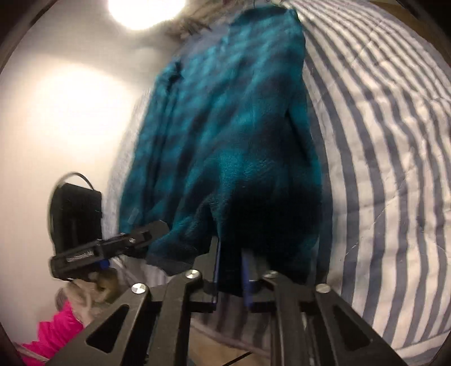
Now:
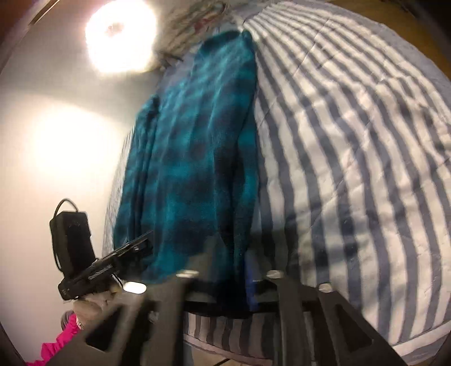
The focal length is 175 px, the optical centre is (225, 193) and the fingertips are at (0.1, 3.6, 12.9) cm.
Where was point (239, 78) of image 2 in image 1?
[290, 49]
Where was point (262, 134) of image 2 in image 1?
[321, 116]
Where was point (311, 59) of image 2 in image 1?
[369, 54]
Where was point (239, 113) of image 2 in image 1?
[289, 85]
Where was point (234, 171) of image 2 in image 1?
[283, 146]
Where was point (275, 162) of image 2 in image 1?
[336, 148]
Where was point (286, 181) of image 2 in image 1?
[349, 170]
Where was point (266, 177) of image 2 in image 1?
[326, 162]
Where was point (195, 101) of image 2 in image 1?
[230, 67]
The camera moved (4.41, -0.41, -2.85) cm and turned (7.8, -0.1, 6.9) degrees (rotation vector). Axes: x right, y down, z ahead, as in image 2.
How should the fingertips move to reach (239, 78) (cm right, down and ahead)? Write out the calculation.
Match in image 1: (290, 49)
Lens distortion: too large to triangulate
Depth ≈ 19.2 cm
Right of the camera ≈ 1.8 cm
Down from the camera ≈ -15.2 cm
From the fingertips = (right, down, depth) - fingertips = (1.8, -15.2, 19.2) - (0.1, 3.6, 12.9) = (1.7, -18.8, 6.3) cm
If I closed now, would that point be between the fingertips? no
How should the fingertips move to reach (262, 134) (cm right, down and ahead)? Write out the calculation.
Match in image 1: (321, 116)
Lens distortion: too large to triangulate
Depth ≈ 16.6 cm
Right of the camera ≈ 3.7 cm
Down from the camera ≈ -5.9 cm
From the fingertips = (right, down, depth) - fingertips = (3.7, -5.9, 16.6) - (0.1, 3.6, 12.9) = (3.6, -9.5, 3.7) cm
If I closed now, would that point be between the fingertips? no
